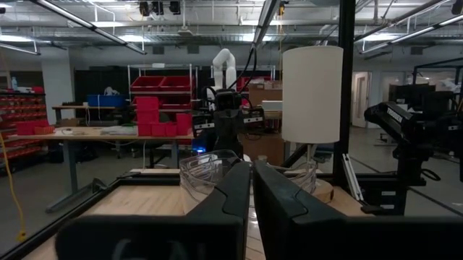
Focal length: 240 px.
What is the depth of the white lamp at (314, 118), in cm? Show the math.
True size ≈ 14.6 cm
Endpoints: (283, 118), (339, 119)
Size in the image = √((339 - 283)² + (119 - 118)²) = 56 px
Distance = focal length × true size / size in the image = 240 × 14.6 / 56 = 62.6 cm
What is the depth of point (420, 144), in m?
0.729
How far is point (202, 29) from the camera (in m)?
4.921
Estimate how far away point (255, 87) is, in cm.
265.3
